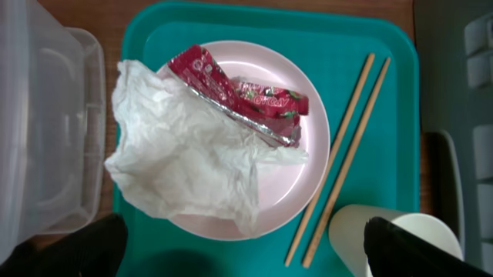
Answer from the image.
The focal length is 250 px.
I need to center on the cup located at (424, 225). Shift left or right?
Right
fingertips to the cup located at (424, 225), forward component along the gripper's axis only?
0.067 m
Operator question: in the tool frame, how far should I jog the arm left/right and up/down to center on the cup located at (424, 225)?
Right: 0.133 m, then down: 0.067 m
